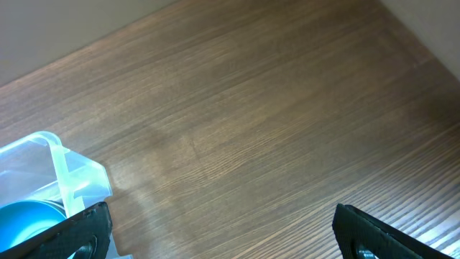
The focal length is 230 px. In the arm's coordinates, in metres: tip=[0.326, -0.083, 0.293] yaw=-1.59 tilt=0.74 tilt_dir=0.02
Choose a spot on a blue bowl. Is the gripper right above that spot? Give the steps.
Blue bowl: at (29, 216)
Spot straight below the gripper: (234, 206)
Gap right in the picture: about -0.310 m
Gap up in the picture: about -0.020 m
Picture right, in the arm's axes = (cos(yaw), sin(yaw)) = (cos(-1.59), sin(-1.59)) = (-0.019, -1.000)
Picture up, in the arm's axes = (-sin(yaw), cos(yaw)) = (1.000, -0.019)
Move = gap right * picture right + gap up * picture up = -0.310 * (-0.019, -1.000) + (-0.020) * (1.000, -0.019) = (-0.014, 0.310) m
Goal = tip + move = (0.326, -0.083) + (-0.014, 0.310) = (0.312, 0.227) m
Length of the move = sqrt((-0.014)^2 + 0.310^2) = 0.310 m
Lined up (within 0.02 m)? 0.310 >= 0.02, so no
